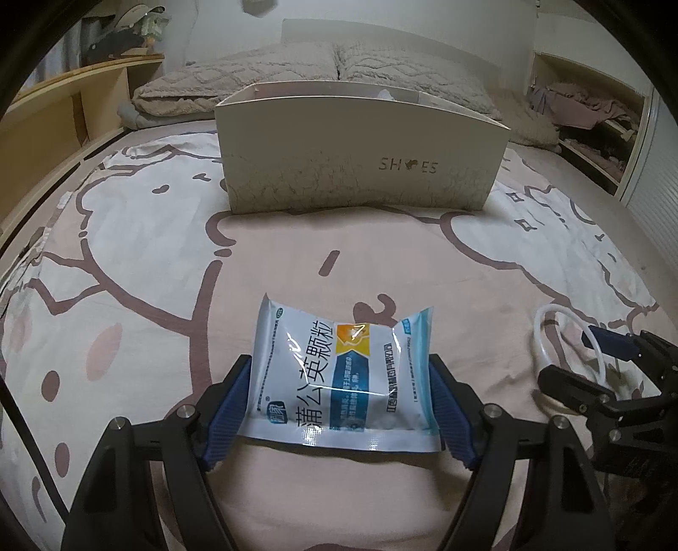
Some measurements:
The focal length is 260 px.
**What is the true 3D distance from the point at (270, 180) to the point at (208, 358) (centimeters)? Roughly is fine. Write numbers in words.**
seventeen centimetres

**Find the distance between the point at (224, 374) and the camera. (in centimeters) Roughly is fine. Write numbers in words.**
twelve centimetres

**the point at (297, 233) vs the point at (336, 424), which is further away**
the point at (297, 233)

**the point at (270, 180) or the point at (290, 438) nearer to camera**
the point at (290, 438)

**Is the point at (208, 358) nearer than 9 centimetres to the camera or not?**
no

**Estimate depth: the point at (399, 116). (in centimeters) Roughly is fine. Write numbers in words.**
nineteen centimetres

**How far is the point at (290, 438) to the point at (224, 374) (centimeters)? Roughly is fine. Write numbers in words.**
five centimetres

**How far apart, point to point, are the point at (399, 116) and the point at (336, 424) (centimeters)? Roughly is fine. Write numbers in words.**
twenty-four centimetres

